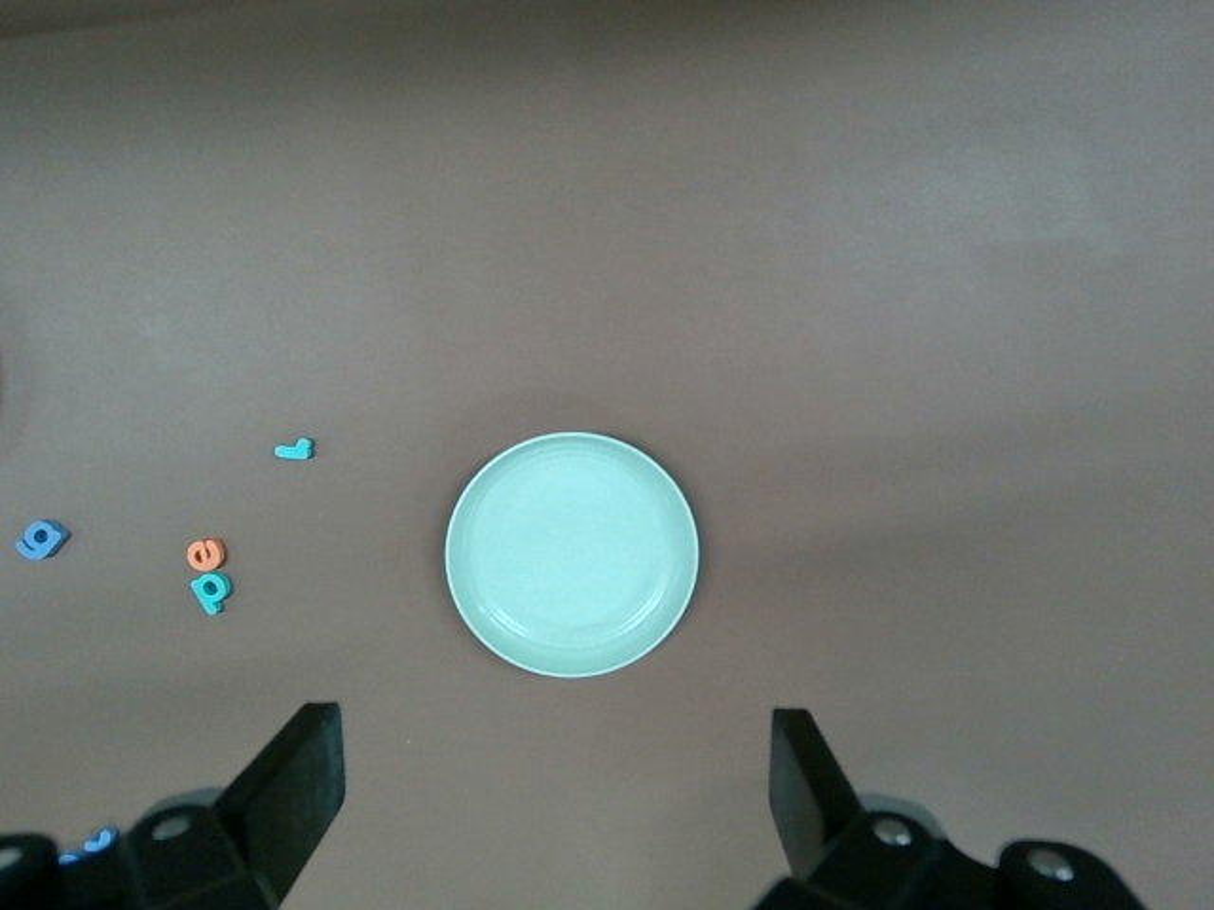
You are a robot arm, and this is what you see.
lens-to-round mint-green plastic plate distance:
594 millimeters
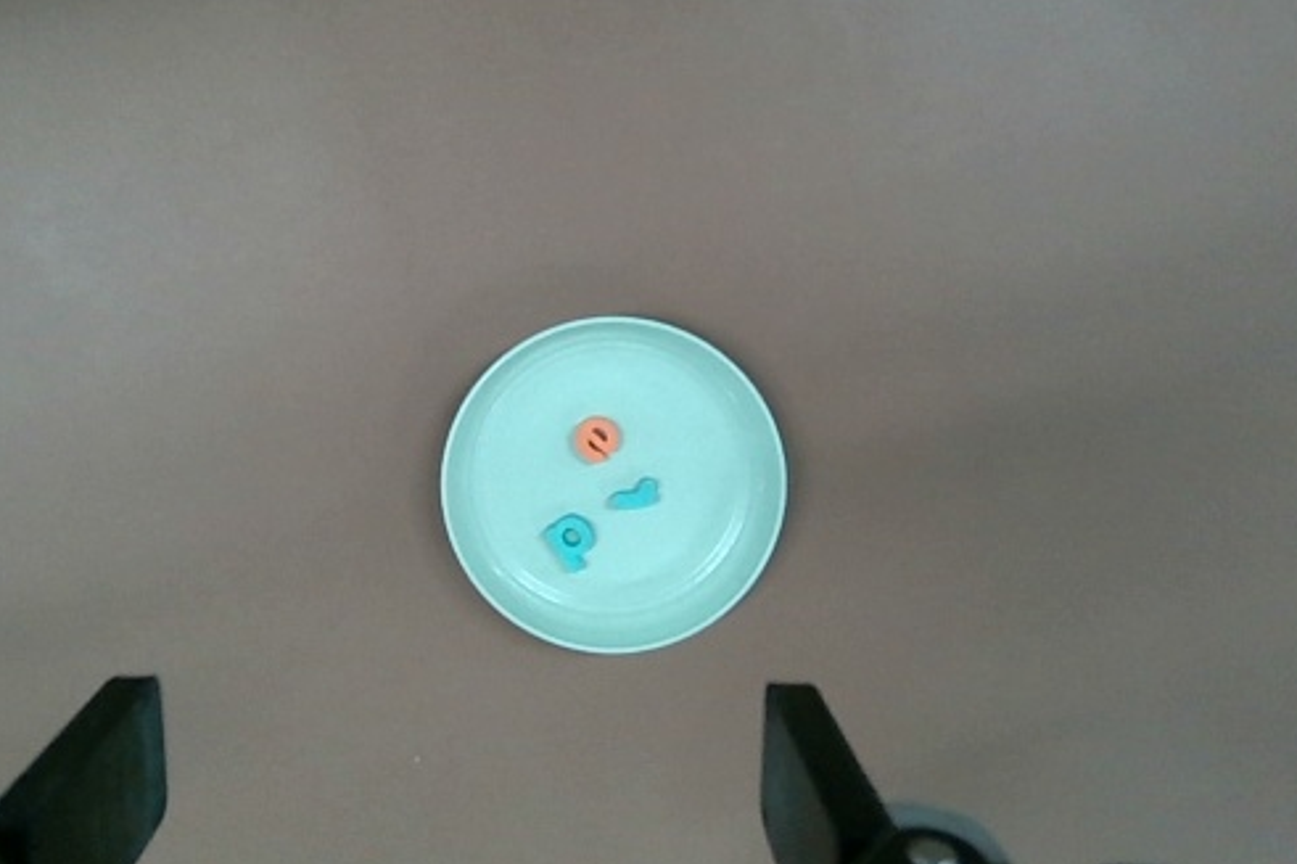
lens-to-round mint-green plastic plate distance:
611 millimeters
